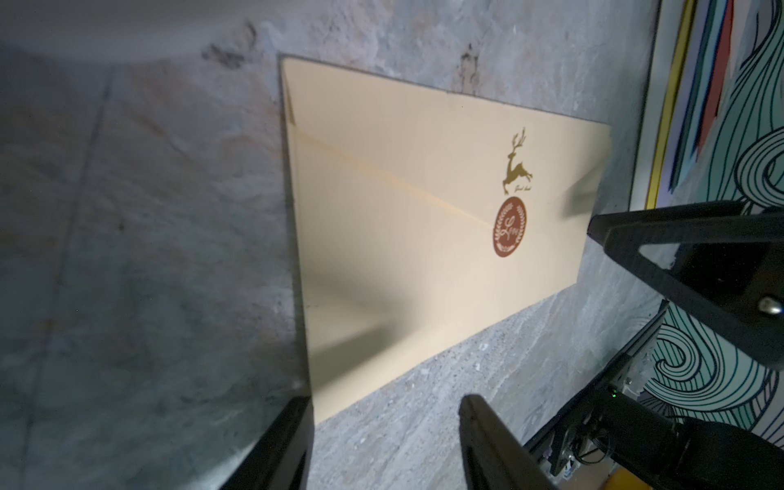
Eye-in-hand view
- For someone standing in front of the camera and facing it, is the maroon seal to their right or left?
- Left.
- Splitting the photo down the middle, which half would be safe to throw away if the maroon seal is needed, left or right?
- Left.
